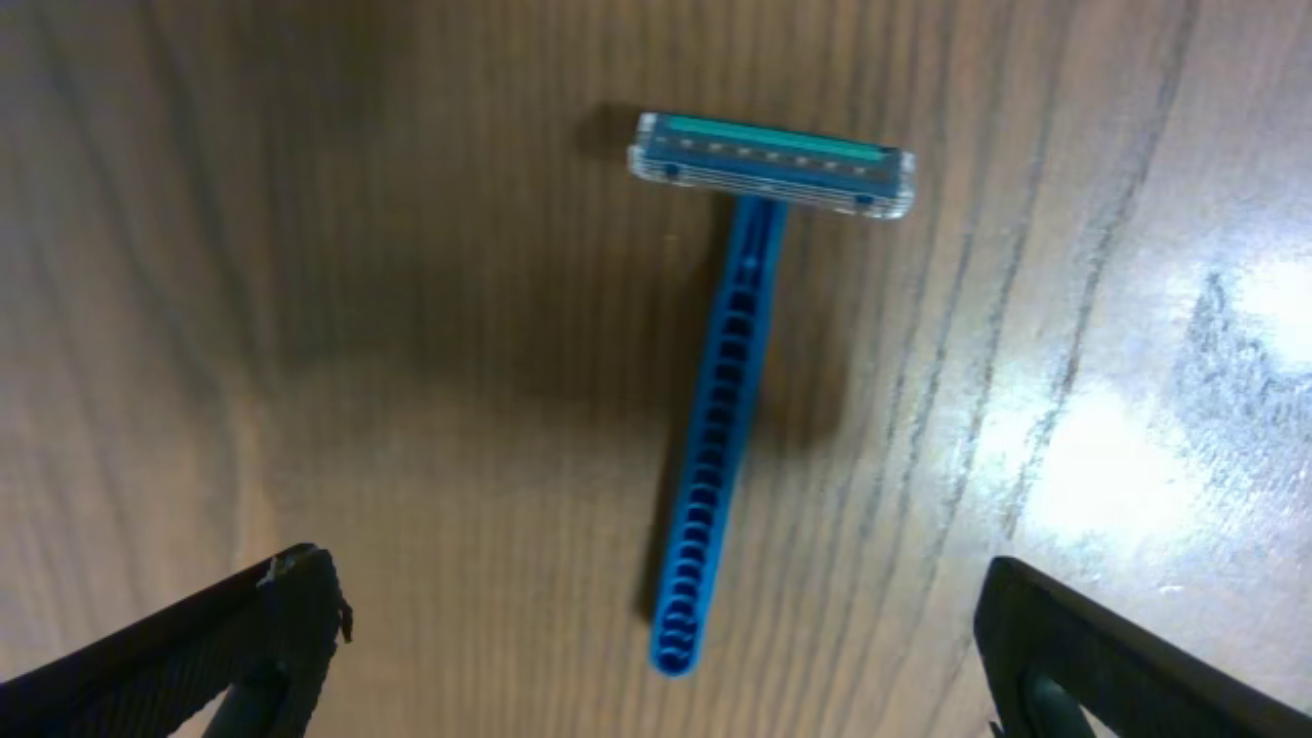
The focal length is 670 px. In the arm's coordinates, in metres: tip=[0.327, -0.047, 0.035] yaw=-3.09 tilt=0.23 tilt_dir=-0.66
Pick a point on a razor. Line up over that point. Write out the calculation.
Razor: pixel (730, 411)
Where the gripper would land: (684, 486)
Gap right in the image ~ 0.009 m
Gap up in the image ~ 0.016 m
Image right, in the arm's axes = (cos(yaw), sin(yaw)) = (cos(-3.09), sin(-3.09)) = (-0.999, -0.052)
Image up, in the arm's axes = (-sin(yaw), cos(yaw)) = (0.052, -0.999)
Move = gap right * image right + gap up * image up = 0.009 * (-0.999, -0.052) + 0.016 * (0.052, -0.999) = (-0.008, -0.016) m
Target = tip + move = (0.327, -0.047) + (-0.008, -0.016) = (0.319, -0.063) m
Distance to move = sqrt((-0.008)**2 + (-0.016)**2) = 0.018 m
Lined up before moving (within 0.02 m)? 0.018 < 0.02, so yes
